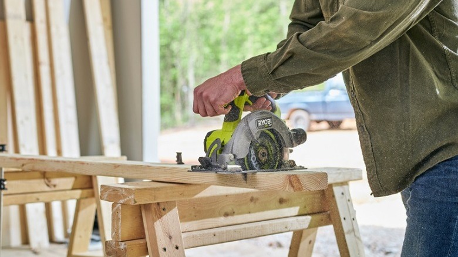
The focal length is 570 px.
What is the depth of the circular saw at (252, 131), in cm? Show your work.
Endpoints: (191, 168), (304, 168)
Real size ≈ 35.7 cm
Size in the image = 304 − 191 = 113 px
Distance = focal length × real size / size in the image = 570 × 35.7 / 113 = 180.1 cm
